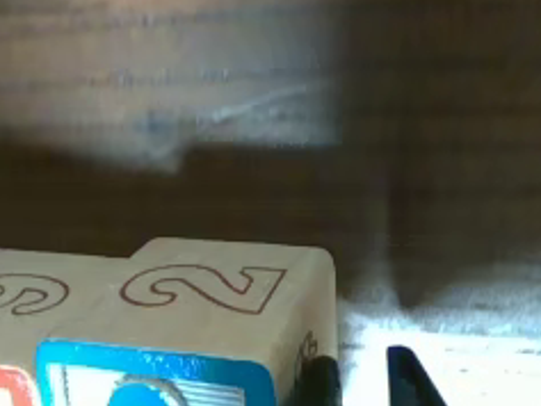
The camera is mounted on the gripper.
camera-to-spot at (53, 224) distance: 12 cm.
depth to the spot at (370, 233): 11 cm.
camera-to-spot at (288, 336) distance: 9 cm.
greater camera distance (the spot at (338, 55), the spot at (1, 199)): The spot at (1, 199).
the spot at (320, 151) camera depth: 10 cm.
